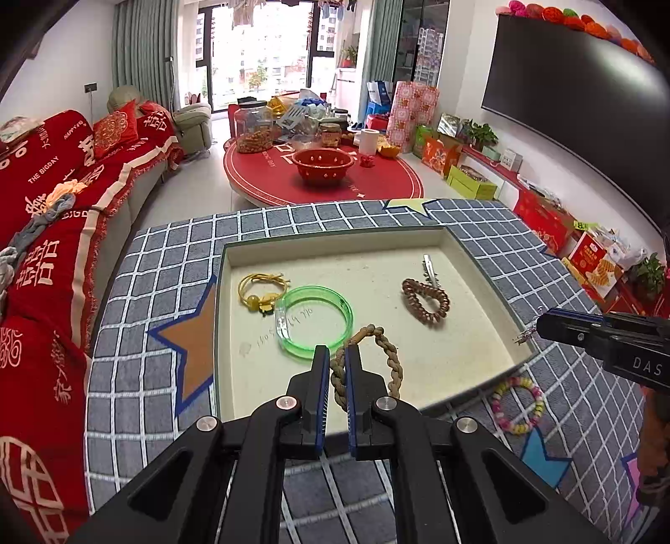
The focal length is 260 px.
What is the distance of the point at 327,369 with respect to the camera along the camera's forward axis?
101 millimetres

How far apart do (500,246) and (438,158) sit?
201.8 cm

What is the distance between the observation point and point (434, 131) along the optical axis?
2.086 meters

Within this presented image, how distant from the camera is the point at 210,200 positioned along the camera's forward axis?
145.2 centimetres

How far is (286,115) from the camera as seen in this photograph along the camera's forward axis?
3.313 ft

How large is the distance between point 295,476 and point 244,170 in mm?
861

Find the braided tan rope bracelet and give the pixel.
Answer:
[369,363]

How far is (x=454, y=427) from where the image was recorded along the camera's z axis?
0.061m

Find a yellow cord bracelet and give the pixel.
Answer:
(259, 289)

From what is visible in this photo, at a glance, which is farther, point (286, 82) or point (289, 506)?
point (286, 82)

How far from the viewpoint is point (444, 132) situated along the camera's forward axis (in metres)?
2.122

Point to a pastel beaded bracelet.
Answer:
[517,404]

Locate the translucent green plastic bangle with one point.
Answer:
(314, 320)

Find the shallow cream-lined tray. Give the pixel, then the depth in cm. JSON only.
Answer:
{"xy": [469, 263], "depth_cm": 29.8}

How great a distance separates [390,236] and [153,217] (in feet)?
5.358

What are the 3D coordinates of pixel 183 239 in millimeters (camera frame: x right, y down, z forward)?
(-227, -69, 327)

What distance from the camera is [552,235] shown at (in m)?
1.138

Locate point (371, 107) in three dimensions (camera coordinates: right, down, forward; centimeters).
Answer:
(40.2, -216.7, 257.6)

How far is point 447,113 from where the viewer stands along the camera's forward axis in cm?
209.3

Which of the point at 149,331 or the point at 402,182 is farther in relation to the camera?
the point at 402,182

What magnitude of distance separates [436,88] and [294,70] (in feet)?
9.124

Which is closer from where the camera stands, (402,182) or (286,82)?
(402,182)
